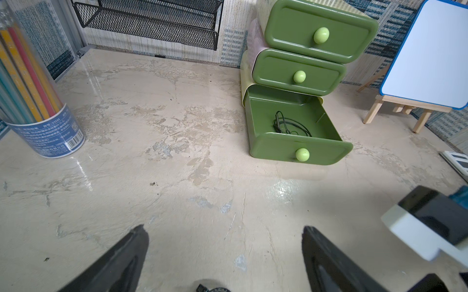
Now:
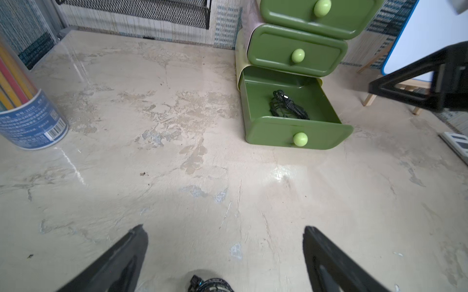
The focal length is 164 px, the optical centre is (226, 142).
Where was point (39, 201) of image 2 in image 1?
[56, 206]
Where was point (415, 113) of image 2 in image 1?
[415, 131]
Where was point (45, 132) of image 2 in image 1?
[65, 142]
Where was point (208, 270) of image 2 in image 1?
[213, 280]
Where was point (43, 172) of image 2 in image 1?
[61, 179]
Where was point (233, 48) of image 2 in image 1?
[238, 66]
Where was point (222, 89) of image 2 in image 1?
[227, 105]
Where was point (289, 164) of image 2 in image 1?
[292, 178]
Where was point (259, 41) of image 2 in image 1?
[263, 63]
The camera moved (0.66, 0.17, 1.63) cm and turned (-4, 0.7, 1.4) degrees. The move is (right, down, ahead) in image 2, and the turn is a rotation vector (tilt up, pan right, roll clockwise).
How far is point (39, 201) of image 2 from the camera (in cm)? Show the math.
Match in image 1: (56, 206)
Lens distortion: small
Corrected for the turn = (56, 206) rotated by (4, -0.7, -1.4) degrees = (58, 198)
Shift in x = 58 - 39 = 19 px
Pixels from centre = 58 - 226 = -168 px
Depth = (focal length × move right - pixels from centre × move ahead) / shift = (164 × 0.66 - (-168) × 1.63) / 19 = (108.24 - (-273.84)) / 19 = 382.08 / 19 = 20.1 cm
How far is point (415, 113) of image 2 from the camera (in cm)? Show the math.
Match in image 1: (415, 131)
Lens distortion: small
Corrected for the turn = (415, 131) rotated by (4, -0.7, -1.4) degrees = (411, 115)
Shift in x = 411 - 415 = -4 px, too small to triangulate
Depth by eye ≈ 50.3 cm
